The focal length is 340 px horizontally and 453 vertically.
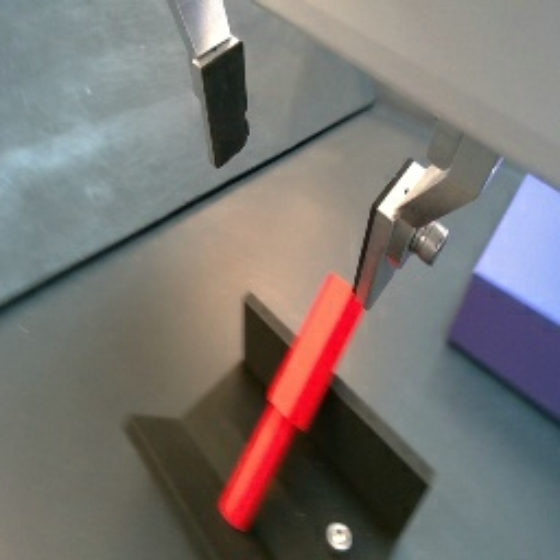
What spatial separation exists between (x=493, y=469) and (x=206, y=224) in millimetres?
265

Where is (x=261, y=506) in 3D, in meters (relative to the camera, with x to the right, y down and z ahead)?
(-0.006, 0.088, 0.176)

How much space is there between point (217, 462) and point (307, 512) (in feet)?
0.171

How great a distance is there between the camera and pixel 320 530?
0.560 ft

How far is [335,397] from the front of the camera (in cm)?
17.0

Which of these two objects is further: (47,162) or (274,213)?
(274,213)

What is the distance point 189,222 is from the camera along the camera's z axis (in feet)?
1.077

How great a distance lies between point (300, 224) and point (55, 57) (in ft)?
0.791

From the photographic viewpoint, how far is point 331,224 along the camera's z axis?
0.342 metres

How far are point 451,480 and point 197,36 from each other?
221 mm

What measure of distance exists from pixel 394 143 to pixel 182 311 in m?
0.348

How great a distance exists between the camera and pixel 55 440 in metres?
0.196

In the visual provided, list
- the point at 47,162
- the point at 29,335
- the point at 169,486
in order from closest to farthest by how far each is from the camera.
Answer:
the point at 169,486 < the point at 29,335 < the point at 47,162

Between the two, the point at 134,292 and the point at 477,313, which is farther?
the point at 134,292

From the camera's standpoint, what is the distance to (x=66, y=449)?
19.4 cm

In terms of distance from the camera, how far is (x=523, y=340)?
218 mm

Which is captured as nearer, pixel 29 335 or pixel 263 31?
pixel 29 335

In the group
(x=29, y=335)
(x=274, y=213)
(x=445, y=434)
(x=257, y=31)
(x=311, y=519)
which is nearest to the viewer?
(x=311, y=519)

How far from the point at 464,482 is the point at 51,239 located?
0.316 meters

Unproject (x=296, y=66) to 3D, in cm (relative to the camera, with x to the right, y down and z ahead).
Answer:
(3.0, -21.3, 45.3)

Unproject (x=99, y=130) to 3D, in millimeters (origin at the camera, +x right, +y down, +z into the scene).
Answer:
(-154, -99, 299)

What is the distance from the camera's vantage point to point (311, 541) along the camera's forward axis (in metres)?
0.168

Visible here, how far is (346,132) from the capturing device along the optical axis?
1.556ft
